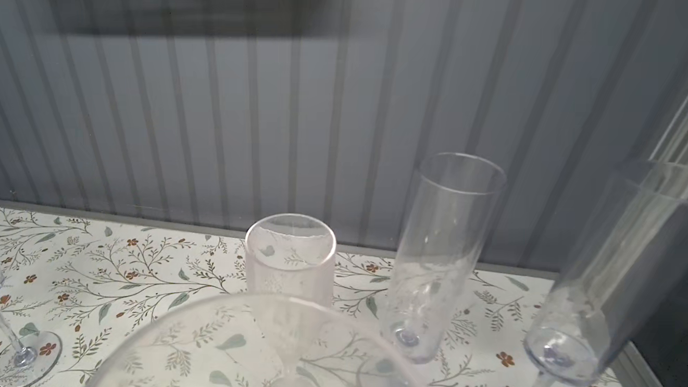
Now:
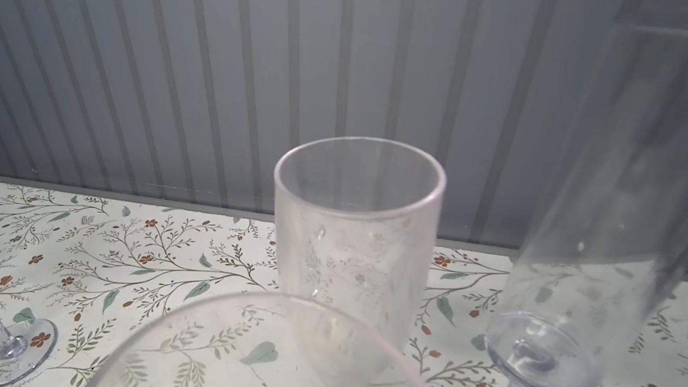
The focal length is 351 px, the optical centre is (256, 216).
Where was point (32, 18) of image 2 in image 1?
[17, 60]
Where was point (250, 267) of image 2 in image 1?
[222, 278]
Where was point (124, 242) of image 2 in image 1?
[110, 260]
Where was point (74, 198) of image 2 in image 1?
[57, 219]
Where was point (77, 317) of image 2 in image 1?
[77, 328]
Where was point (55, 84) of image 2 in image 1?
[38, 116]
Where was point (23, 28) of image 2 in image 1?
[7, 68]
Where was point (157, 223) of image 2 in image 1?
[138, 242]
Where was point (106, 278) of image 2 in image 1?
[98, 293]
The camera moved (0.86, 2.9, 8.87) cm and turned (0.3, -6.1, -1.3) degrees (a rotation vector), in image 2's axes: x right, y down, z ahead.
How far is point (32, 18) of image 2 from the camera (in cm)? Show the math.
Match in image 1: (17, 60)
Lens distortion: small, but non-square pixels can throw off triangulation
Estimated depth ≈ 49.5 cm
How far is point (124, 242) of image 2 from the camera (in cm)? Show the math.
Match in image 1: (110, 260)
Lens distortion: small
With the camera's turn undone = (110, 260) rotated by (-0.3, 6.1, 1.3) degrees = (151, 257)
Parallax in x = 151 - 124 = 27 px
Pixels from centre = 151 - 256 = -105 px
Depth = (focal length · move right - pixels from centre · move ahead) / parallax = (351 · 0.86 - (-105) · 8.87) / 27 = (301.86 - (-931.35)) / 27 = 1233.21 / 27 = 45.7 cm
